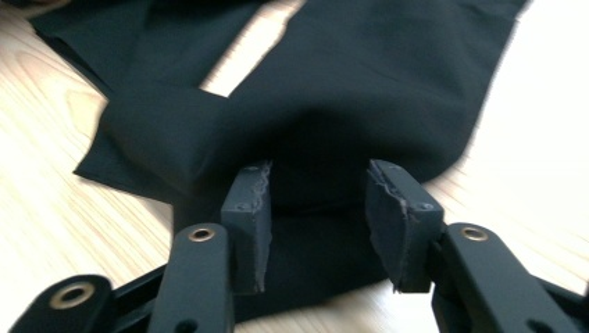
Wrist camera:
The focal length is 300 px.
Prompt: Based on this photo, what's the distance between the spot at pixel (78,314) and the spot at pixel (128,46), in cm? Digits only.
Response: 18.5

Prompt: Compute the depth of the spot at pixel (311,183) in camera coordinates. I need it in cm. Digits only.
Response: 11.5

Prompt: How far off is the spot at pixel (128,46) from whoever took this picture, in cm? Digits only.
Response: 19.0

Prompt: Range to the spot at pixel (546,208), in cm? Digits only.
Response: 13.0

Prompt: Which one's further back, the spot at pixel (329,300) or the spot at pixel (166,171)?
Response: spot at pixel (166,171)

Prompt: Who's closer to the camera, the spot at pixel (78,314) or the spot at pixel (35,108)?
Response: spot at pixel (78,314)

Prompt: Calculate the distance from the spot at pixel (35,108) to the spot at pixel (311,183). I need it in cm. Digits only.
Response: 16.7

